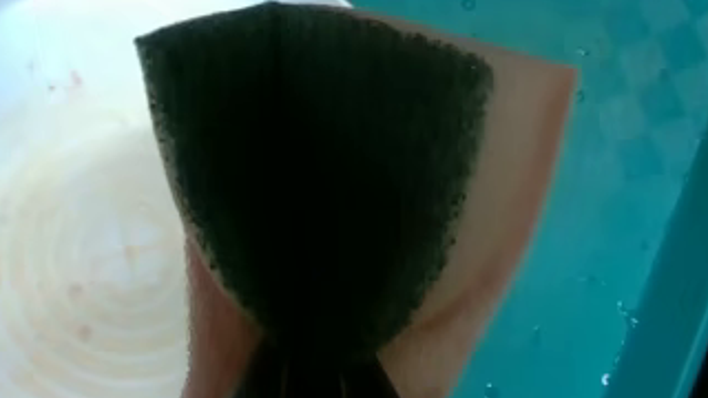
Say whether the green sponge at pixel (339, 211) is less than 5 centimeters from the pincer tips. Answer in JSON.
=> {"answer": true}
